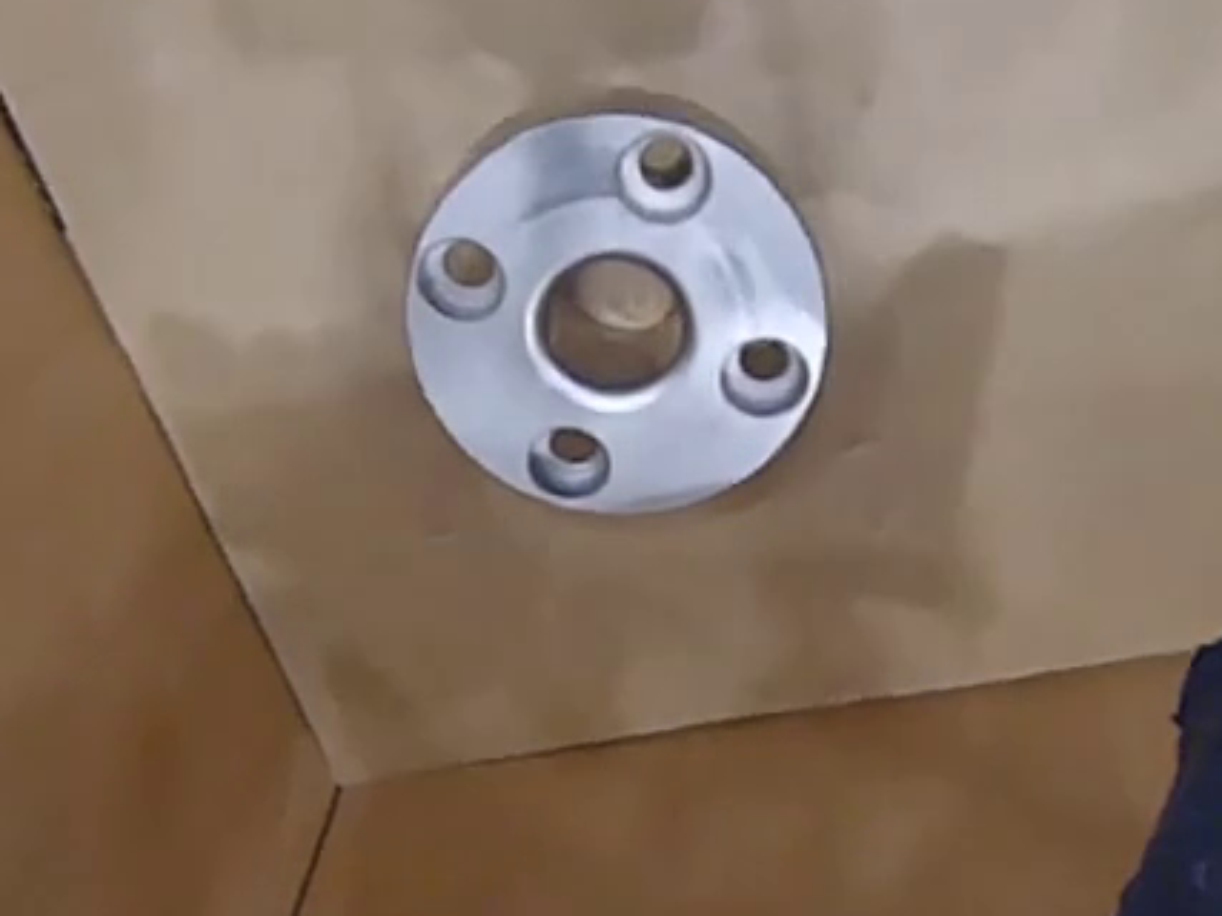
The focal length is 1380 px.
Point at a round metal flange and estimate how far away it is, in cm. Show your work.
Location: (622, 301)
Edges: (407, 310), (828, 310)
Size in the image = 828 − 407 = 421 px
Real size ≈ 5.5 cm
Distance from the camera = focal length × real size ÷ size in the image = 1380 × 5.5 ÷ 421 = 18.0 cm
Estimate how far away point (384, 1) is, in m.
0.182
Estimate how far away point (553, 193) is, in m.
0.171
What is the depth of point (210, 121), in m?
0.194
